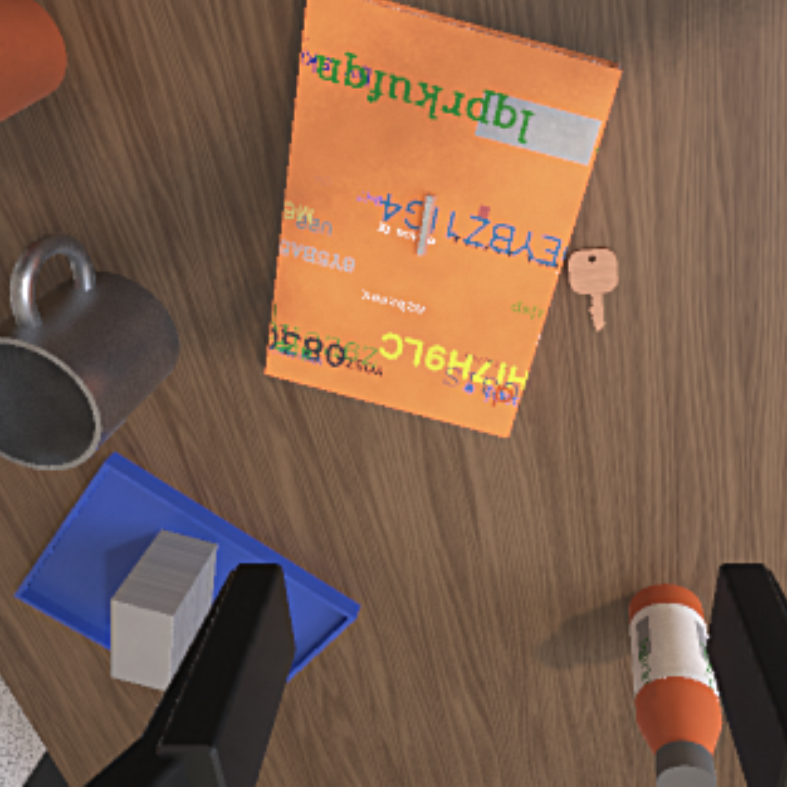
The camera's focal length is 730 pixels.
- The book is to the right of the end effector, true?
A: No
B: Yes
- A
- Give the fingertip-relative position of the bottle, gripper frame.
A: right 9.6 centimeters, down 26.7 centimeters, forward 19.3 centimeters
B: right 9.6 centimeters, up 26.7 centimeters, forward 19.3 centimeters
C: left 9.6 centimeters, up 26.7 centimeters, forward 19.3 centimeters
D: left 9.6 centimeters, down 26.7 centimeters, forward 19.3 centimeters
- A
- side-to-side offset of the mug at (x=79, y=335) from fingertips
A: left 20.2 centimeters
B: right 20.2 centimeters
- A
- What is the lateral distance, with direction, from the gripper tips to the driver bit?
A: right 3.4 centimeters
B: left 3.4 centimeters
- B
